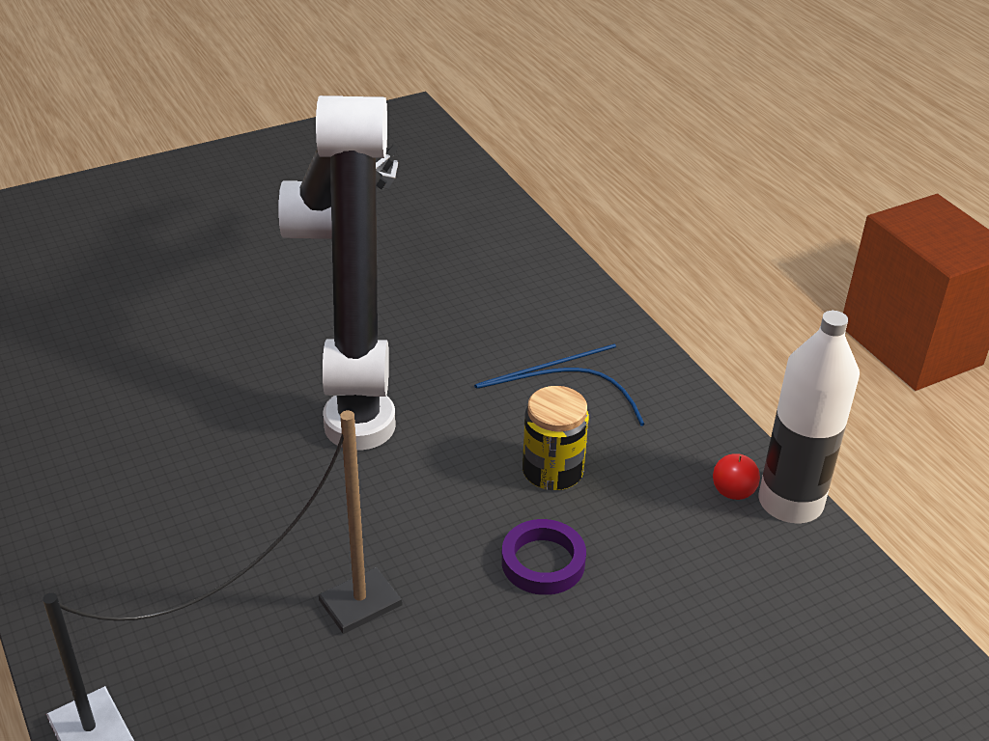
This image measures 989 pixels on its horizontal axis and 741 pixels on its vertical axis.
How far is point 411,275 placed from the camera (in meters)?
2.13

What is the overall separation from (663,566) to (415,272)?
2.350 ft

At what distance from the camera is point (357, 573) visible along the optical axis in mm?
1555

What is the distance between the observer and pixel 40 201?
227.1 cm

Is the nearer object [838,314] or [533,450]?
[838,314]

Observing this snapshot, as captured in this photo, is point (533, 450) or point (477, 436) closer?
point (533, 450)

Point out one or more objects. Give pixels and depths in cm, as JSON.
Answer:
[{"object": "jar", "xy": [554, 438], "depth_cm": 168.9}]

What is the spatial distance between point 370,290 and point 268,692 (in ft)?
1.74

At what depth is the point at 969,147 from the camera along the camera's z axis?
3.93 meters

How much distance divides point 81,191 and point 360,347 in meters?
0.84

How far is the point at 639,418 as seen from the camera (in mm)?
1865

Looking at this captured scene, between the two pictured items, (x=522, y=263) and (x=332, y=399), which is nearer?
(x=332, y=399)

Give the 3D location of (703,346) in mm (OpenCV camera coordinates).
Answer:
(510, -58, 3171)

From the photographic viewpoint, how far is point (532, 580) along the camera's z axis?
1606 millimetres

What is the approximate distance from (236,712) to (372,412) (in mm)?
478

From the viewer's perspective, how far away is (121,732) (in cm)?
143.8

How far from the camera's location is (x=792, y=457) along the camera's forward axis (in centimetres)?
165.4

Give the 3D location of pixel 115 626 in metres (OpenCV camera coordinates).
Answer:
(-0.457, 0.309, 1.568)
